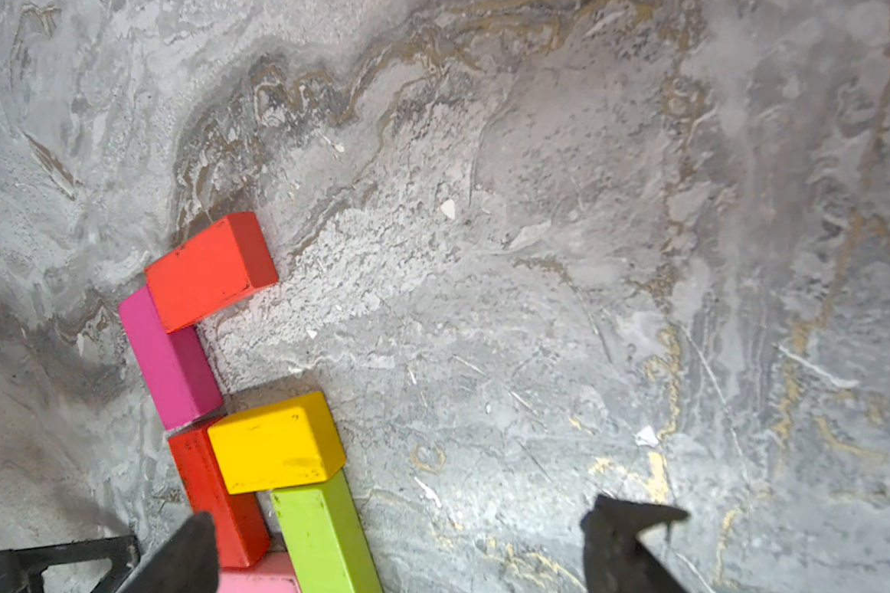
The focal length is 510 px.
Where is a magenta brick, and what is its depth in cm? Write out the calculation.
Location: (171, 353)
Endpoints: (139, 366), (200, 342)
Apparent size = sqrt((200 - 139)^2 + (366 - 342)^2) = 66 px
True size: about 3.2 cm
Depth = focal length * true size / apparent size = 510 * 3.2 / 66 = 24.7 cm
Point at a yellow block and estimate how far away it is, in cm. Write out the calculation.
Location: (278, 445)
Endpoints: (266, 406), (288, 486)
Apparent size = sqrt((288 - 266)^2 + (486 - 406)^2) = 83 px
True size: about 3.2 cm
Depth = focal length * true size / apparent size = 510 * 3.2 / 83 = 19.7 cm
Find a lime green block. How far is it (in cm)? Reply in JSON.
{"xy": [339, 583], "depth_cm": 20.3}
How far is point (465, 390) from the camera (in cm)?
17.8
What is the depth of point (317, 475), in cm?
20.1
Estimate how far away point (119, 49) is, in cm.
23.5
